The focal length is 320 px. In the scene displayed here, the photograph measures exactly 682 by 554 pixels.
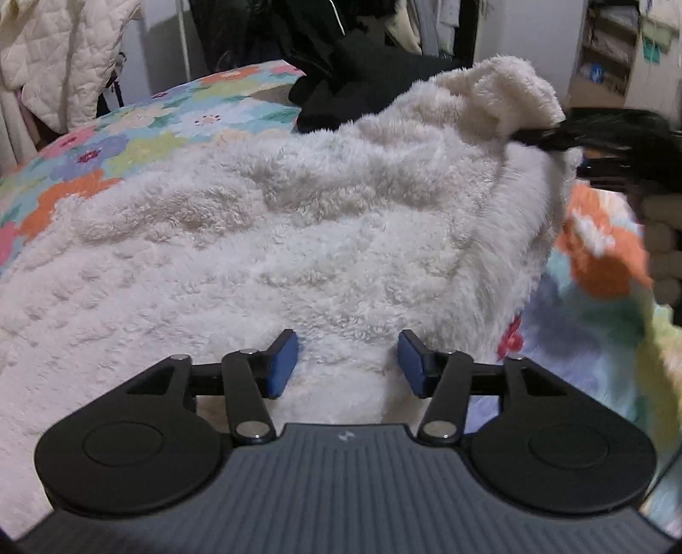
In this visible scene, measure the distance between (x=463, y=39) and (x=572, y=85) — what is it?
95.9 centimetres

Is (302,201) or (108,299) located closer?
(108,299)

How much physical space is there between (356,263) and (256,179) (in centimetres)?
10.0

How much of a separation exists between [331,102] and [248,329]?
33.9 centimetres

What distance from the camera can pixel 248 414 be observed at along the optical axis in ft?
0.219

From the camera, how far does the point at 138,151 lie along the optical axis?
38.0 centimetres

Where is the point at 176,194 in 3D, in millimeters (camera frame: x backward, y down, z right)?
(-206, -51, -124)

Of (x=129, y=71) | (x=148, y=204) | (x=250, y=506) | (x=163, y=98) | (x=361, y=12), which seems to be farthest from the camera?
(x=361, y=12)

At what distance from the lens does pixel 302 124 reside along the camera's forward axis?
1.260 ft

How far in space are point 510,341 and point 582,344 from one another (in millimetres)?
62

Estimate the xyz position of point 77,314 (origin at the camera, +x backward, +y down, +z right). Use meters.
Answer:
(-0.151, 0.033, -0.176)

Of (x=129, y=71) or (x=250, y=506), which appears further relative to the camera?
(x=129, y=71)

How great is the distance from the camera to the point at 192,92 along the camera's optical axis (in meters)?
0.591

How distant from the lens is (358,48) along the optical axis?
0.427m

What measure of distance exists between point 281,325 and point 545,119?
21.5 cm

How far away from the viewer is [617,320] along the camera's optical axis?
0.188 meters

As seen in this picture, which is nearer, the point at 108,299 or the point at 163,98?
the point at 108,299

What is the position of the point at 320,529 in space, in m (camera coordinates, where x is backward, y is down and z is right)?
(-0.037, 0.042, -0.004)

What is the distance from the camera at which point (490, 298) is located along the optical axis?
0.476 feet

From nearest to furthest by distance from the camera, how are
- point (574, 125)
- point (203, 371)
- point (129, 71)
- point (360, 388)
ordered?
1. point (203, 371)
2. point (360, 388)
3. point (574, 125)
4. point (129, 71)

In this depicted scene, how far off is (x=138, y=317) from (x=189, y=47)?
1.162m

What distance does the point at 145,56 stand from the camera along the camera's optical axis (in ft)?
2.962

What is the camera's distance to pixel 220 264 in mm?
193
